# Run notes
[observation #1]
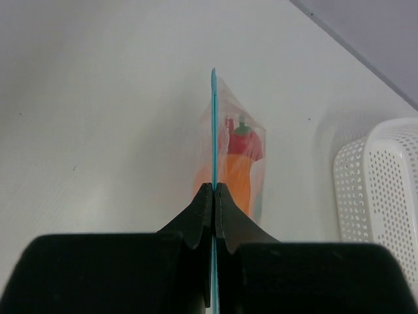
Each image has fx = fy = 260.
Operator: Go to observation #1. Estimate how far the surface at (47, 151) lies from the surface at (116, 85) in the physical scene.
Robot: 11.8 cm.
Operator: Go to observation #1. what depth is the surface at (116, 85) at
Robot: 33.6 cm.
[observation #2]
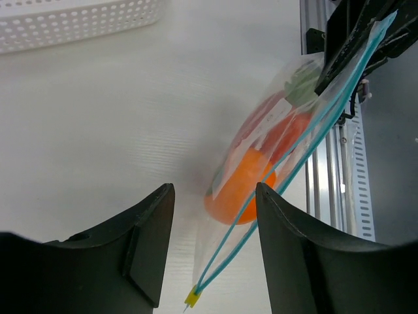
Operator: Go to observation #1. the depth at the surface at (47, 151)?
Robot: 30.1 cm.
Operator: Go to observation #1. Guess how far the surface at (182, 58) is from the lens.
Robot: 37.2 cm.
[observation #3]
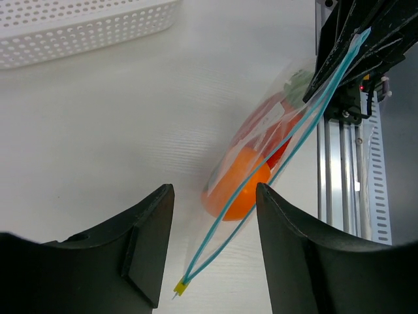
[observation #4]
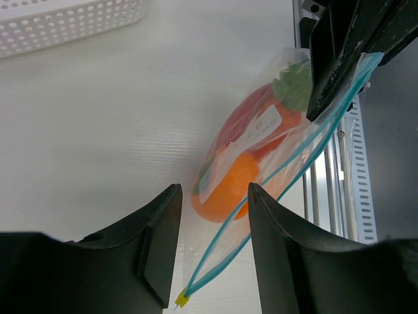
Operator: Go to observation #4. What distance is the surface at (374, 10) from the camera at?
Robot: 13.5 cm.
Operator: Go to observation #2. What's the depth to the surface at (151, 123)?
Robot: 35.4 cm.
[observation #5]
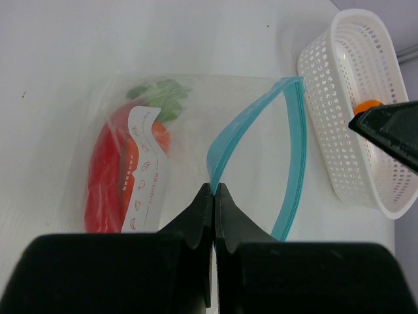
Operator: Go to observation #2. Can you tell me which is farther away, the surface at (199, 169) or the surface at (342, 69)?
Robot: The surface at (199, 169).
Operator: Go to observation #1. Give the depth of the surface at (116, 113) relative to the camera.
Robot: 33.2 cm.
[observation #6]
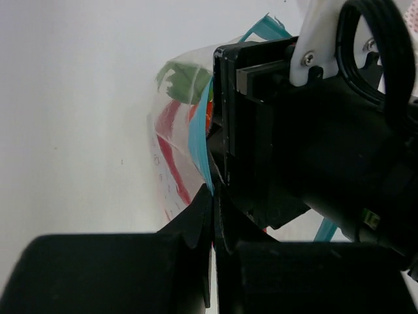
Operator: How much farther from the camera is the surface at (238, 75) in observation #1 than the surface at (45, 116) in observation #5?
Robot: 16.8 cm.
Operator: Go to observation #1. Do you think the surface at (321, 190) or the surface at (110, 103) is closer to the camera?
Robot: The surface at (110, 103).
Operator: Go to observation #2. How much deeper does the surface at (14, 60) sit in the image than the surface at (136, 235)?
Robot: 23.7 cm.
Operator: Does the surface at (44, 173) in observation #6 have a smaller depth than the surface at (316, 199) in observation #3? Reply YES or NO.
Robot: YES.
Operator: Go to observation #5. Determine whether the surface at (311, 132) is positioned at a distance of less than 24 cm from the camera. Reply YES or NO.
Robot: NO.
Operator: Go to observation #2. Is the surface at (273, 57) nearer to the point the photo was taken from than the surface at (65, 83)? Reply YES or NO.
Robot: NO.
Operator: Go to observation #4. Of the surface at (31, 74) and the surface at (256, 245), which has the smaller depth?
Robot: The surface at (256, 245).
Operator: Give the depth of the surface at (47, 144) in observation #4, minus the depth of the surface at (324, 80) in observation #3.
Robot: 14.3 cm.
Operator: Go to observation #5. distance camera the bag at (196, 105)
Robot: 33.1 cm.
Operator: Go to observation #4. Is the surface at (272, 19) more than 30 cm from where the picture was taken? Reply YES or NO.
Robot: YES.
